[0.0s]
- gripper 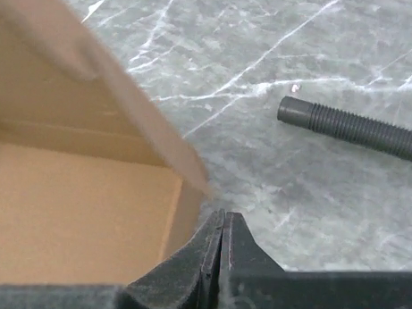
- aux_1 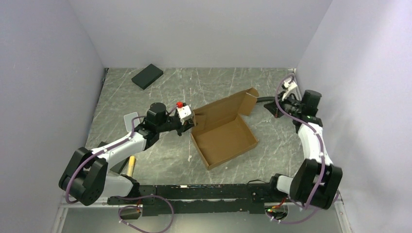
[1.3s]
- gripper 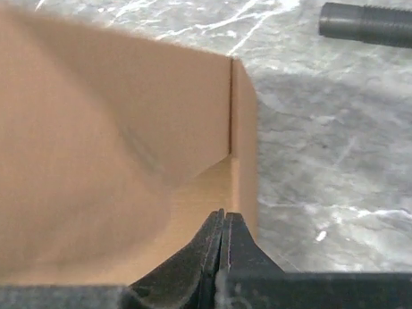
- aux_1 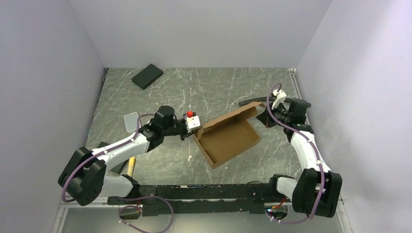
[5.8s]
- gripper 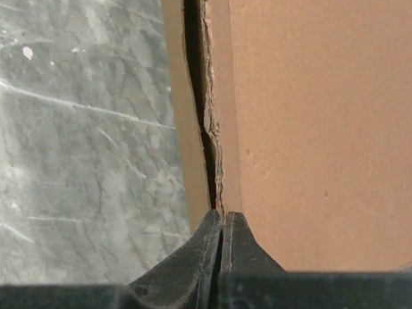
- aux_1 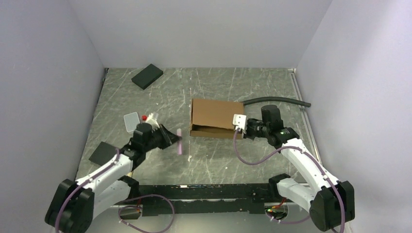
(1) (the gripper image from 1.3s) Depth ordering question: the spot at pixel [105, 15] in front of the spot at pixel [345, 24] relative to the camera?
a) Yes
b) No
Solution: b
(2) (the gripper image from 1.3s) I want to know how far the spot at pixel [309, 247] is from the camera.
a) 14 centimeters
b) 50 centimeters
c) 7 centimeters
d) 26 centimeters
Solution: d
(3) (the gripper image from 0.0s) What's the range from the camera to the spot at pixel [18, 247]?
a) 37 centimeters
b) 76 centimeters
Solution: a
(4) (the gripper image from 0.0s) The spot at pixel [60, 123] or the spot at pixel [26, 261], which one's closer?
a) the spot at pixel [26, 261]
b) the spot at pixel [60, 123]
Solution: b
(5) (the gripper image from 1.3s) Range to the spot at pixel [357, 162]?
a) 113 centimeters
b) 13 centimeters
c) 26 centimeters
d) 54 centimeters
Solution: c
